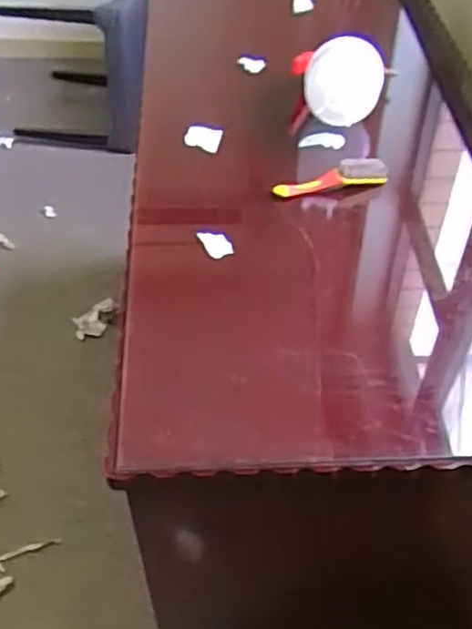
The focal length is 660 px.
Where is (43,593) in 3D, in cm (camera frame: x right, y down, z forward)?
(-38.7, 56.0, 130.0)

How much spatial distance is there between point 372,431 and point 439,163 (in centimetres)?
194.6

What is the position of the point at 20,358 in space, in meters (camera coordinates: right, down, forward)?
(-0.549, 0.112, 1.679)

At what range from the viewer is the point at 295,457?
2.144 ft

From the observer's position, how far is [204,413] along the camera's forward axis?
697mm

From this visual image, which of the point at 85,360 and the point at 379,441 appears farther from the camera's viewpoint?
the point at 85,360

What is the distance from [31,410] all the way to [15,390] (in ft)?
0.235

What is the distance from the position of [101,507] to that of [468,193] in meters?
1.794

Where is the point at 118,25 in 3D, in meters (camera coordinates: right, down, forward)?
(-0.375, -0.918, 2.154)

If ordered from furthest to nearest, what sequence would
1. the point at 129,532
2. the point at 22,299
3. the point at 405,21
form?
the point at 405,21 > the point at 22,299 > the point at 129,532

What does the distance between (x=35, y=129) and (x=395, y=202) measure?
140.4cm

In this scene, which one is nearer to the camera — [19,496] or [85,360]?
[19,496]

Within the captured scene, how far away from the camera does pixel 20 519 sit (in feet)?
4.565

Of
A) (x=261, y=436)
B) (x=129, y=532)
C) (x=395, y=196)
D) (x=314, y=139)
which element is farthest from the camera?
(x=395, y=196)

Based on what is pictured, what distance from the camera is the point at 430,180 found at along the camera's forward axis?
2.464m

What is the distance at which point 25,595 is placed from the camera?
129.7 centimetres

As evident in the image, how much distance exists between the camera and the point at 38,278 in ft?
6.077

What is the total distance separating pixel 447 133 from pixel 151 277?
5.909ft

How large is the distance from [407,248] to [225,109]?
1649 millimetres

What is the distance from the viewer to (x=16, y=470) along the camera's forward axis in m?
1.476

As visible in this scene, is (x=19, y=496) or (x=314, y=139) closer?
(x=314, y=139)

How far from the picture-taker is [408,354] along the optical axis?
2872mm

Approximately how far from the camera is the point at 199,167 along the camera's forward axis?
1054 millimetres
